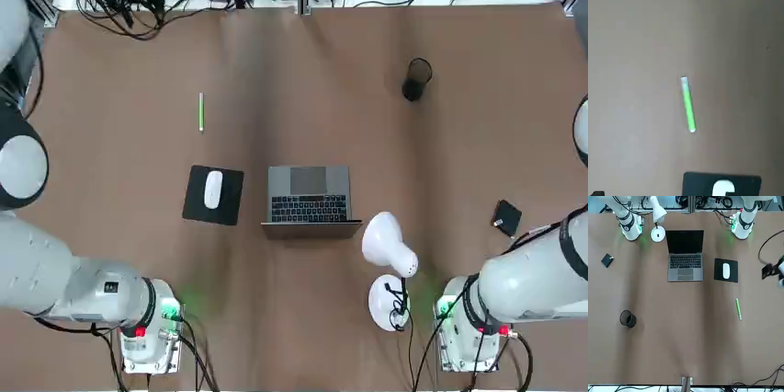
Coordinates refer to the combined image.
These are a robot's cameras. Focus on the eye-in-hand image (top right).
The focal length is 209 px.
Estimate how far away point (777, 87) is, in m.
0.495
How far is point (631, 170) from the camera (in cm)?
54.5
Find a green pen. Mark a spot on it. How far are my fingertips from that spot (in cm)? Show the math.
Where the fingertips would meet: pixel (666, 195), depth ≈ 15.6 cm
Green pen: pixel (689, 104), depth ≈ 49.8 cm
Forward = object depth - fingertip depth = 49.8 - 15.6 = 34.2 cm
Right of the fingertips ≈ 3.6 cm
Down from the fingertips ≈ -10.6 cm
Straight-line distance = √(forward² + right² + down²) = √(34.2² + 3.6² + (-10.6)²) = 36.0 cm
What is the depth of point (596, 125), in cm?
51.8
